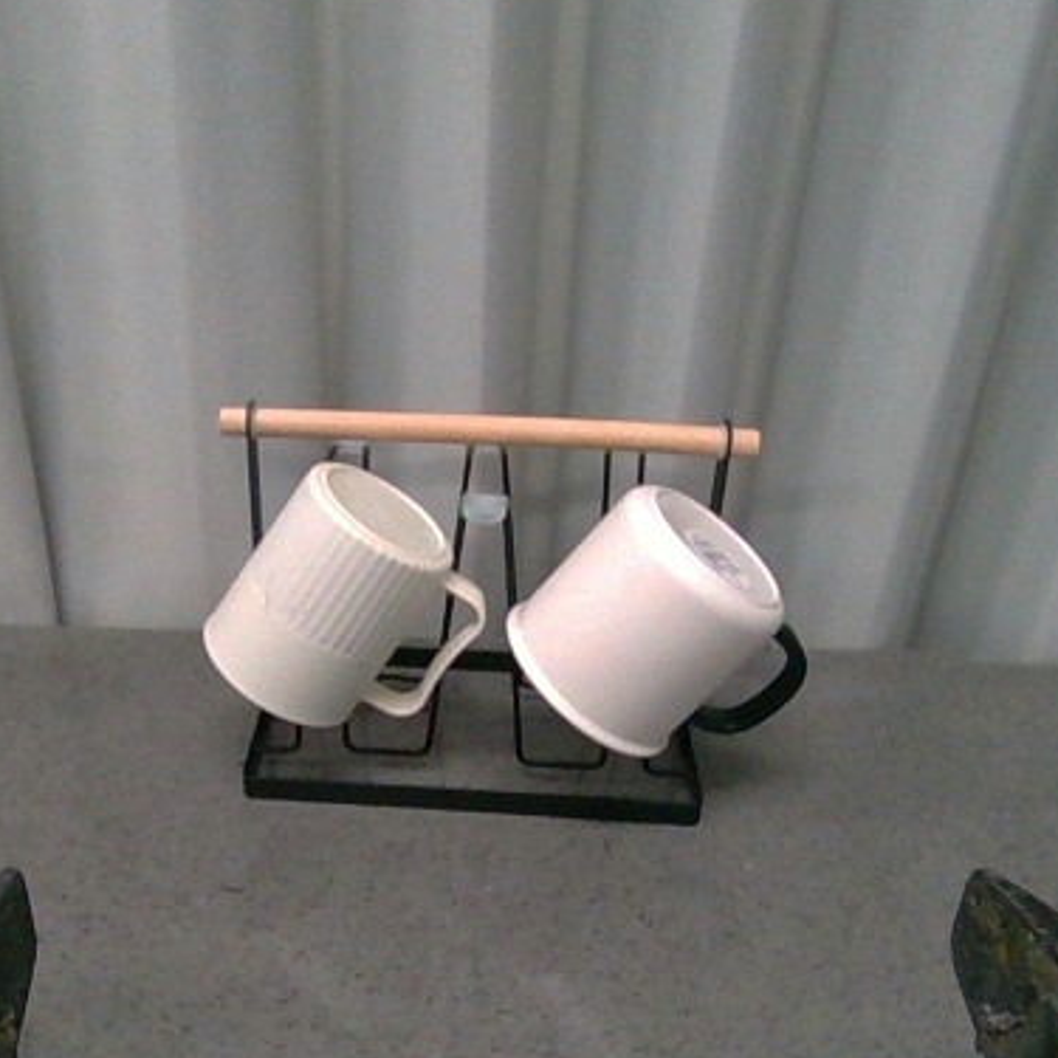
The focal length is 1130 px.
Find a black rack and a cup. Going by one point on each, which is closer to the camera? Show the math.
Black rack: pixel (438, 760), depth ≈ 57.8 cm
Cup: pixel (351, 565), depth ≈ 47.1 cm
Depths: 47.1 < 57.8
Closer: cup
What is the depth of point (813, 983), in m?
0.454
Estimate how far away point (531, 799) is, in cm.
54.3
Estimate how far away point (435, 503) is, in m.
0.554
